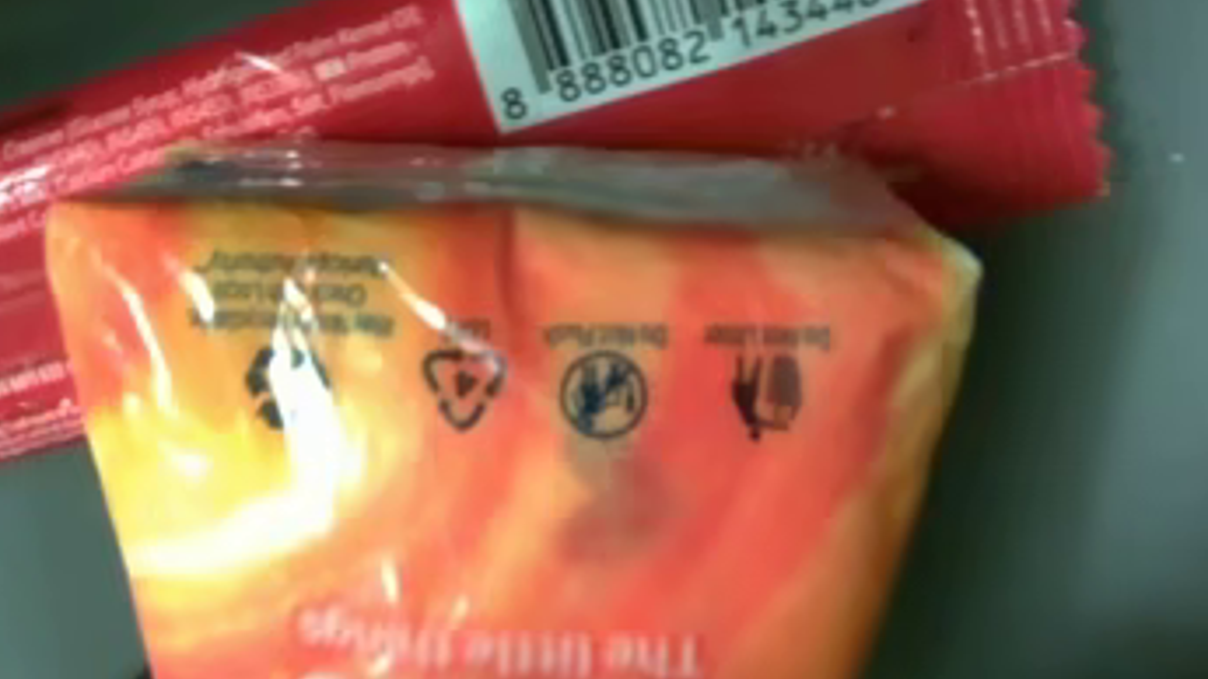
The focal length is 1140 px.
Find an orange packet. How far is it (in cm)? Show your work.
Pixel: (519, 393)
Endpoints: (113, 512), (912, 512)
Size in the image = 912 - 113 = 799 px
Physical size: about 4.4 cm
Distance from the camera = focal length * physical size / size in the image = 1140 * 4.4 / 799 = 6.3 cm
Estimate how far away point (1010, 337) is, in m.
0.09
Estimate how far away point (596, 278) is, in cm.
5.8
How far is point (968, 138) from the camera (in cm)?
8.3
